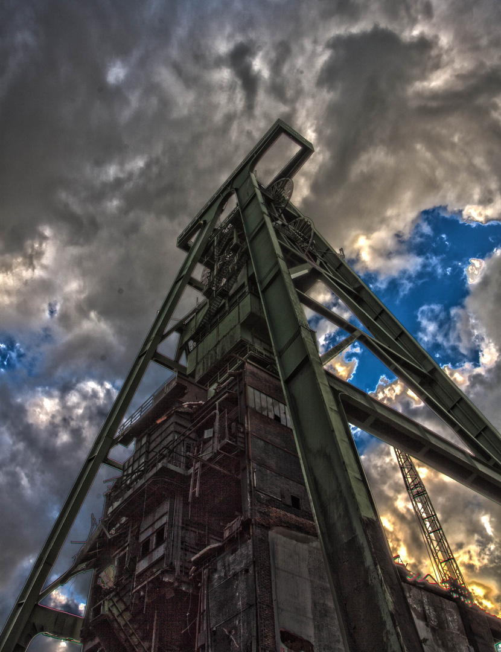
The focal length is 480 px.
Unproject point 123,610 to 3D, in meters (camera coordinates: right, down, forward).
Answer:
(-4.52, 10.09, 16.98)

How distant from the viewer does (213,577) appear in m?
14.2

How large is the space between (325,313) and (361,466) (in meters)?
7.62

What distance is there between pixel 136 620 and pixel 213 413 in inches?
295

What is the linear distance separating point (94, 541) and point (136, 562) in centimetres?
325

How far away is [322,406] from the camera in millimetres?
7723

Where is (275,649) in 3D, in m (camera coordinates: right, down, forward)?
(0.62, 7.94, 11.73)

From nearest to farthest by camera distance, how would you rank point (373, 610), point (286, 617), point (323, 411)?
point (373, 610) → point (323, 411) → point (286, 617)

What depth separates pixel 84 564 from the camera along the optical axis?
20.4 metres

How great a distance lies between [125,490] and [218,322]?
9.32 metres

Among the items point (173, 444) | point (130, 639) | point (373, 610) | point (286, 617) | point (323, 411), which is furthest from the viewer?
point (173, 444)

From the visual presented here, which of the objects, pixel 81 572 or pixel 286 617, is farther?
pixel 81 572

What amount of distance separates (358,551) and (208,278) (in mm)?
23120

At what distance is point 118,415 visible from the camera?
46.2 ft

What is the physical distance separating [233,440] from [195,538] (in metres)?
3.65

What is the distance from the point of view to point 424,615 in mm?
13320

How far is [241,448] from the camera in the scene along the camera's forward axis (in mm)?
16578

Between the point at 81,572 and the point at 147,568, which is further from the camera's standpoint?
the point at 81,572

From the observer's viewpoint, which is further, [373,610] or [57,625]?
[57,625]

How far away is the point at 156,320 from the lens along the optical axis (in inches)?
667

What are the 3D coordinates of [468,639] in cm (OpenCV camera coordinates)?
(643, 924, 1409)

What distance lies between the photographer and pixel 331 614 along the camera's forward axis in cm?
1332

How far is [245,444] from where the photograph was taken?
16734 mm
